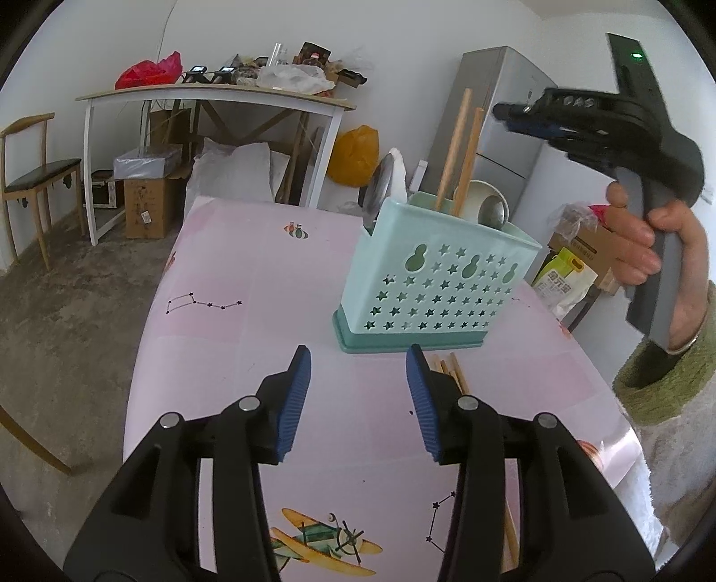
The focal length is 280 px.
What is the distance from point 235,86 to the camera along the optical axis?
63.5 centimetres

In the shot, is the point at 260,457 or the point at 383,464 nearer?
the point at 260,457

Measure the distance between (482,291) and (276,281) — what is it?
22.1 cm

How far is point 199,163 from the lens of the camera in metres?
1.041

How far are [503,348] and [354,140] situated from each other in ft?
5.304

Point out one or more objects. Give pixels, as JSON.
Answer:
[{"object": "biplane", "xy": [325, 545]}]

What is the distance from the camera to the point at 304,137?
1.581 metres

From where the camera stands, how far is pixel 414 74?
5.545ft

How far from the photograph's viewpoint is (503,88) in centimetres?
130.1

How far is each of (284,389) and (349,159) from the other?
1.683 metres

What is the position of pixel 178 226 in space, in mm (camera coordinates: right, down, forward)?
(-952, -305, 1194)

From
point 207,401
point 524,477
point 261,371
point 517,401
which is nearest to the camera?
point 524,477

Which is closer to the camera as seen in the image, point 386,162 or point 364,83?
point 386,162

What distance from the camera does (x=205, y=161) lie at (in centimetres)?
107.2

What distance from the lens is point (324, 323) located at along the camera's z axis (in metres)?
0.272

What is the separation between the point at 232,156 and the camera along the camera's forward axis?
47.28 inches

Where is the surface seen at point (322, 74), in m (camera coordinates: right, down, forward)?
(-0.140, -0.790, 0.804)

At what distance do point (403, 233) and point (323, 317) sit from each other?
0.131 metres
